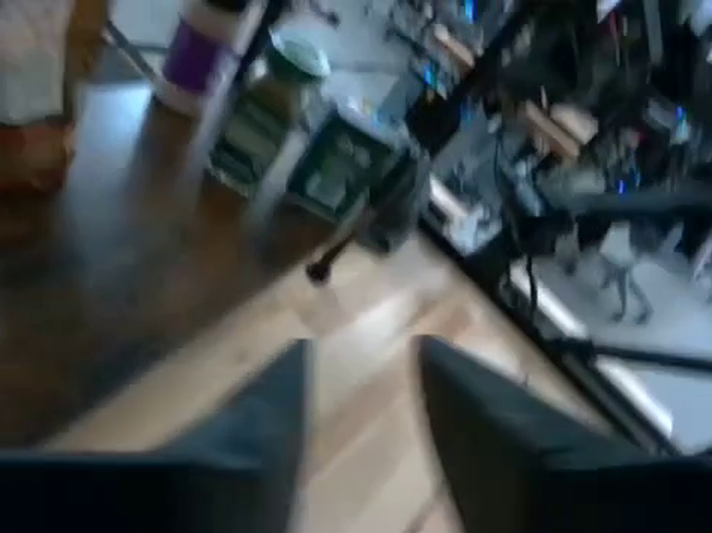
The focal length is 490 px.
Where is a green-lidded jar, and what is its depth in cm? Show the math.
Pixel: (268, 107)
Edges: (226, 182), (307, 43)
Apparent span = √((307 - 226)² + (182 - 43)²) = 161 px
Actual span ≈ 12.5 cm
Depth = focal length × actual span / apparent span = 490 × 12.5 / 161 = 38.0 cm
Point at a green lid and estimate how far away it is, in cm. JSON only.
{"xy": [298, 60], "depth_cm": 36.4}
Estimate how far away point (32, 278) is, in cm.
24.0
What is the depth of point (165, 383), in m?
0.366
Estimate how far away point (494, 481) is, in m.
0.069
